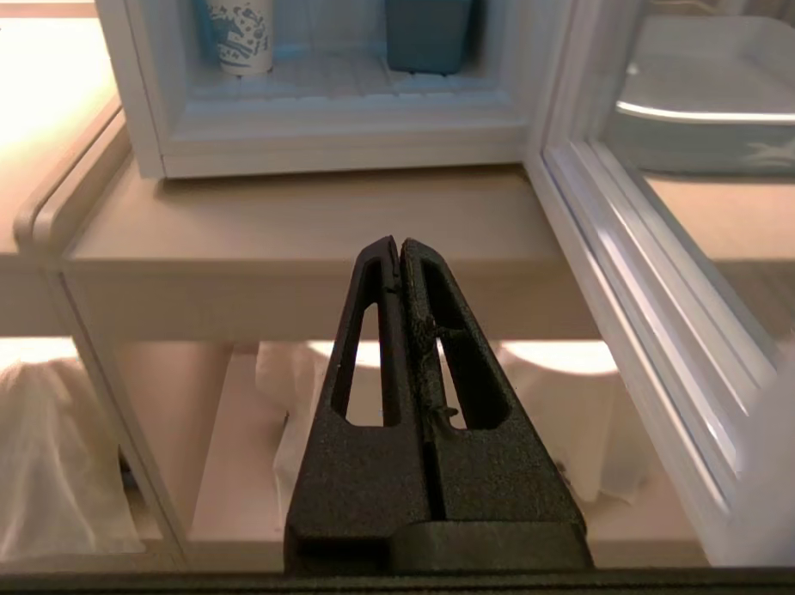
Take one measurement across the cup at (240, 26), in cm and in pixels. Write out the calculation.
Real size: about 5.9 cm
Opposite edges: (211, 26), (272, 26)
Size in pixels = 272 - 211 = 61 px
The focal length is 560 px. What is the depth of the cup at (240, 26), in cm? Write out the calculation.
Depth = focal length * real size / size in pixels = 560 * 5.9 / 61 = 54.2 cm
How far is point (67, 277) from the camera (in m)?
0.44
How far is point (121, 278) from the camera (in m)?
0.44
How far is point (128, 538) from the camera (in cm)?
75.2
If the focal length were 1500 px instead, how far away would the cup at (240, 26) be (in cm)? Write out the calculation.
Depth = focal length * real size / size in pixels = 1500 * 5.9 / 61 = 145.1 cm
